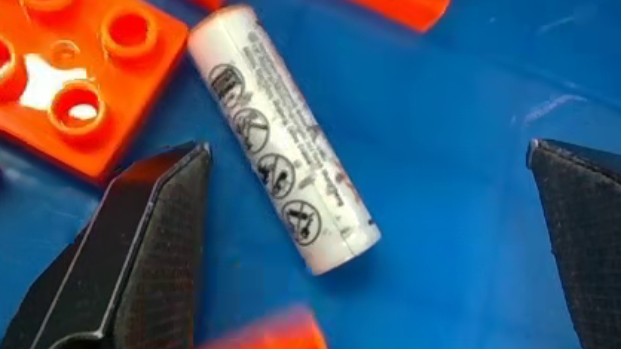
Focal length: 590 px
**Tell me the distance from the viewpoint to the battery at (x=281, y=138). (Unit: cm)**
Its depth is about 10 cm.

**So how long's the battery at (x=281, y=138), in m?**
It measures roughly 0.05 m.

